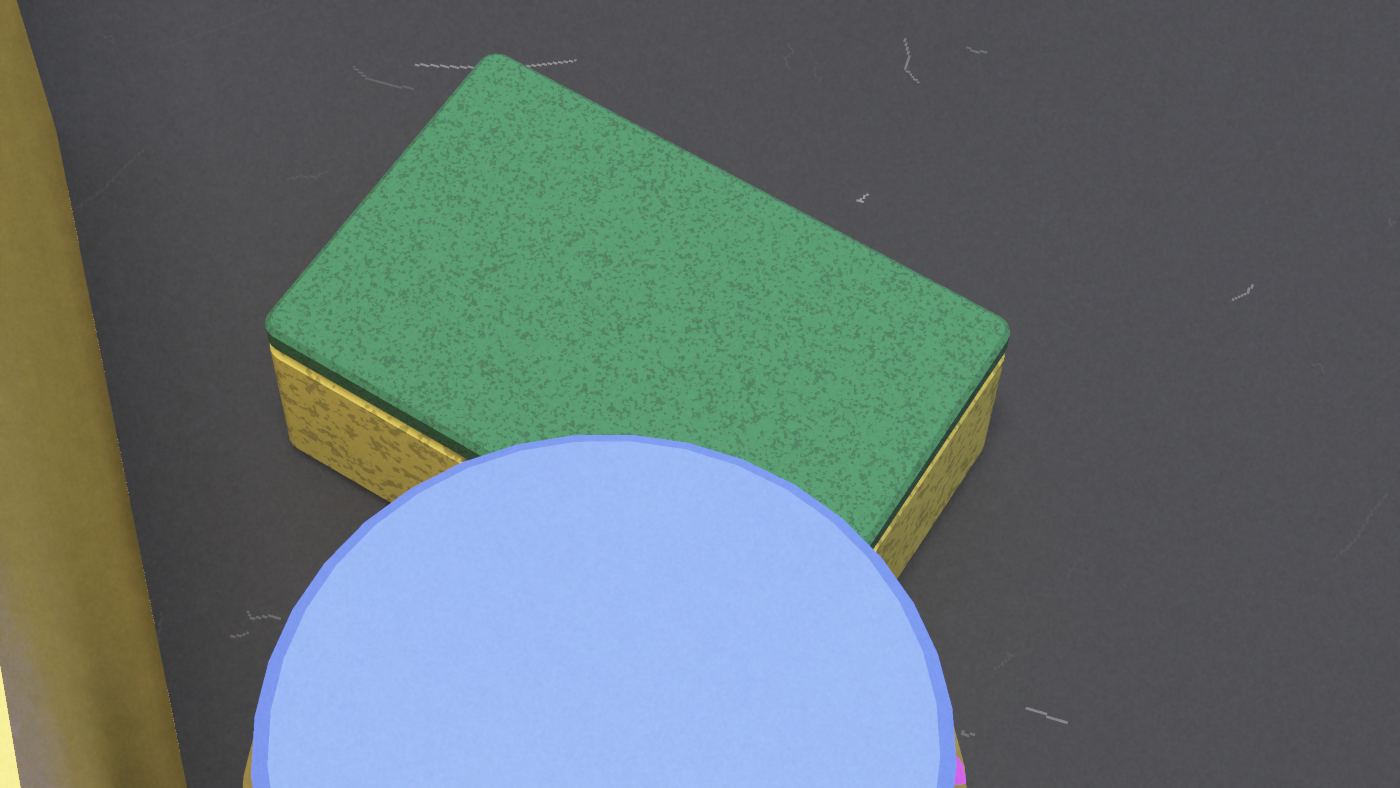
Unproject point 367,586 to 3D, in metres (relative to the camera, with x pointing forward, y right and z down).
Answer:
(0.312, -0.038, 0.022)

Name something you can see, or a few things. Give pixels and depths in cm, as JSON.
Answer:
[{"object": "sponge", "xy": [624, 318], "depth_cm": 45.6}]

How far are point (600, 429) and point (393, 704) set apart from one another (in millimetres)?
145

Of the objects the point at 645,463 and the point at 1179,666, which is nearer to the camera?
the point at 645,463

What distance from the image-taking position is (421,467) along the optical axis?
46.1 cm

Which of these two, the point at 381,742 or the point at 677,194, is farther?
the point at 677,194

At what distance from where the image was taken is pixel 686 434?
1.461 ft

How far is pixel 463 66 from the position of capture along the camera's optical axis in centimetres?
53.2

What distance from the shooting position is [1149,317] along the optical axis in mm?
507

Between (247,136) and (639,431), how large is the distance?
0.12 meters

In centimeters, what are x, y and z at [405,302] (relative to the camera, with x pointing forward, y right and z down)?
(45.7, -4.9, -1.5)

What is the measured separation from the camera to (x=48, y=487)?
12.46 inches

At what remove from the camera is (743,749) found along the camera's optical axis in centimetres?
30.3

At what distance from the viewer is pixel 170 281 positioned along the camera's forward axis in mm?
506

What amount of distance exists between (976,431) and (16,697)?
26.3 cm

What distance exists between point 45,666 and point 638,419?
0.625 ft

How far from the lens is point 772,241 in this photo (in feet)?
1.52
